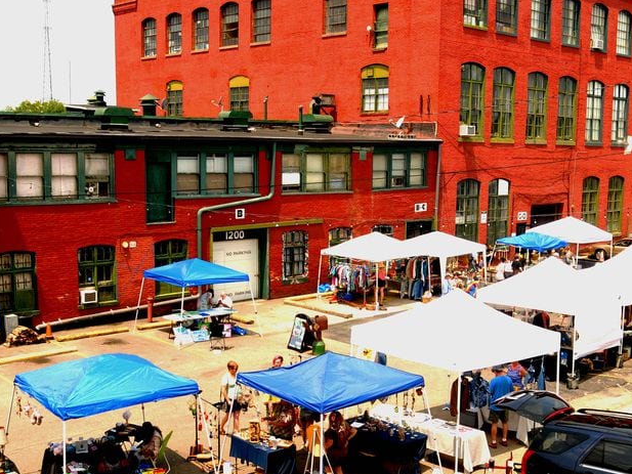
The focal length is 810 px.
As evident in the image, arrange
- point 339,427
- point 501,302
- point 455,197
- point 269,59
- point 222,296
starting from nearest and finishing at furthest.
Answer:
1. point 339,427
2. point 501,302
3. point 222,296
4. point 455,197
5. point 269,59

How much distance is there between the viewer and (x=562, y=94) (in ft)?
138

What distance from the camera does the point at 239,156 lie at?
29.7 metres

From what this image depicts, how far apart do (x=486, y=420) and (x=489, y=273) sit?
1984cm

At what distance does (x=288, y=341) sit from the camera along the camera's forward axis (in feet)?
78.1

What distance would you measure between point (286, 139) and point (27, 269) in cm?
1036

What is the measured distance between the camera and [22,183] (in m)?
24.6

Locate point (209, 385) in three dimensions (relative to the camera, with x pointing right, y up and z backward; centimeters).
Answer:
(-252, -354, -1971)

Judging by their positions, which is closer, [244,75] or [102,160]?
[102,160]

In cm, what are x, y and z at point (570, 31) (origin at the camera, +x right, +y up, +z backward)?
(1336, 1086, -4188)

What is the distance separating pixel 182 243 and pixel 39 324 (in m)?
5.46

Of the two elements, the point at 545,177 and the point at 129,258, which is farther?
the point at 545,177

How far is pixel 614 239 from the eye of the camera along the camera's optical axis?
154 feet

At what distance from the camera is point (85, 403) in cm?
1254

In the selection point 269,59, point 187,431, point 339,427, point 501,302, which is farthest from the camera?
point 269,59

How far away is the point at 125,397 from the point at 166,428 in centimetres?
387

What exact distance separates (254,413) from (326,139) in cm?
1609

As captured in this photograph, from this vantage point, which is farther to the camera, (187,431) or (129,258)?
(129,258)

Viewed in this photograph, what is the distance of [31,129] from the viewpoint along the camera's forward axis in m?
25.4

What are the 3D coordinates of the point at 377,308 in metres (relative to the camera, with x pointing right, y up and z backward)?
(2.14, -2.50, -28.29)

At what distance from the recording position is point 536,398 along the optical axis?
15082 millimetres

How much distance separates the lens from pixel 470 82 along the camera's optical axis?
37.3 m

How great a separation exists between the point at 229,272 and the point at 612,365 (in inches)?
448
